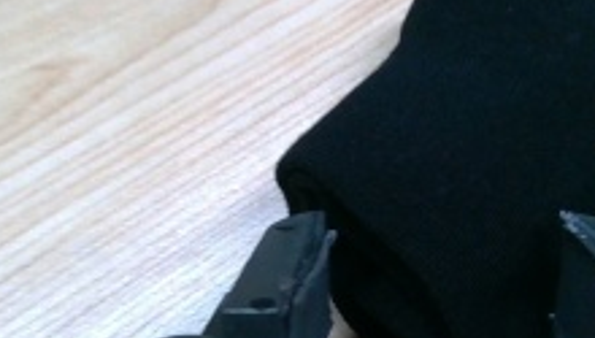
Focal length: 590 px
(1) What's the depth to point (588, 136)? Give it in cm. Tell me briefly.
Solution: The depth at point (588, 136) is 9.7 cm.
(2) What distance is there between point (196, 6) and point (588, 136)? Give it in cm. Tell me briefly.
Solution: The Euclidean distance from point (196, 6) to point (588, 136) measures 11.9 cm.
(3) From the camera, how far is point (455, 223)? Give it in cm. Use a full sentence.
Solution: From the viewpoint of this photo, point (455, 223) is 8.9 cm away.
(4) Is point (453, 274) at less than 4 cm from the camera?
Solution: no
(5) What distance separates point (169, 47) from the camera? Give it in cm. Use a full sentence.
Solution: In this image, the depth of point (169, 47) is roughly 16.8 cm.
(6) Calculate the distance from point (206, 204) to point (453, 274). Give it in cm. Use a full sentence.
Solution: In the real scene, point (206, 204) and point (453, 274) are separated by 6.8 cm, point to point.
